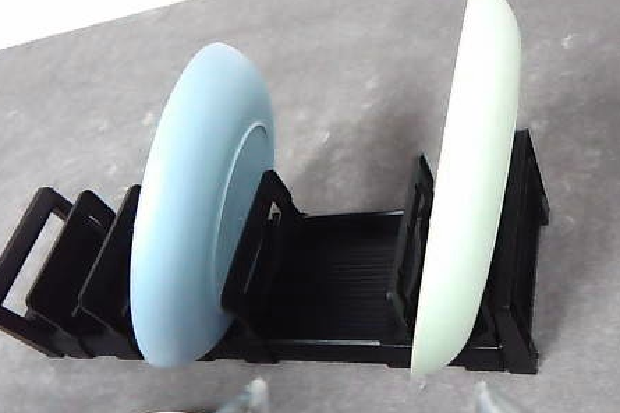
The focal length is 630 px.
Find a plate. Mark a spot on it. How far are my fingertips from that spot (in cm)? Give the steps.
Where the fingertips would meet: pixel (371, 402), depth ≈ 13.4 cm
Plate: pixel (211, 156), depth ≈ 31.3 cm
Ahead = object depth − fingertip depth = 31.3 − 13.4 = 17.9 cm
Right of the fingertips ≈ -8.0 cm
Down from the fingertips ≈ -8.8 cm
Total distance = √(ahead² + right² + down²) = √(17.9² + (-8.0)² + (-8.8)²) = 21.5 cm
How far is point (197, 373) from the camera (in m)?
0.46
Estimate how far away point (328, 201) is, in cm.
50.1
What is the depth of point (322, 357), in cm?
41.9
